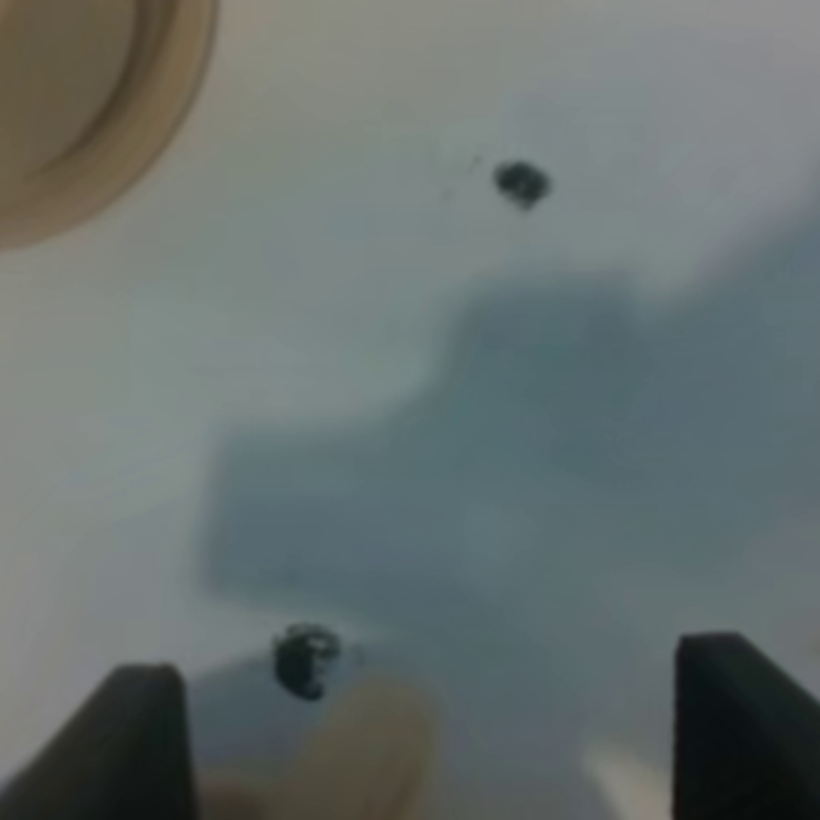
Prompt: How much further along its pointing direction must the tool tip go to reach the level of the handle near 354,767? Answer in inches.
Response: Roughly 1.6 in

